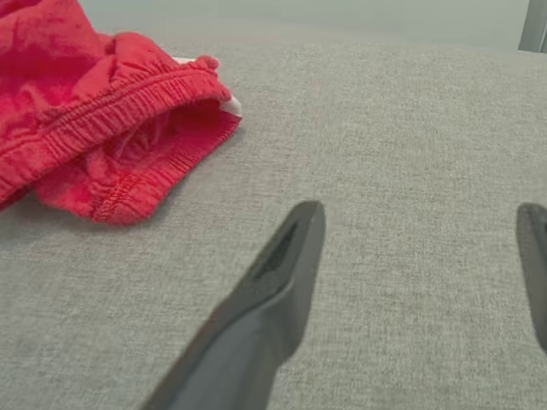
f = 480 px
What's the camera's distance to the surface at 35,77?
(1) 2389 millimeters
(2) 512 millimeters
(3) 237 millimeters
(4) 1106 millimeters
(3)

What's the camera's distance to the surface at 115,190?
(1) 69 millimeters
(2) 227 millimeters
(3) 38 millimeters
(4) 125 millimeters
(2)

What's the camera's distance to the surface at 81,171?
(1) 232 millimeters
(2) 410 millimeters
(1)

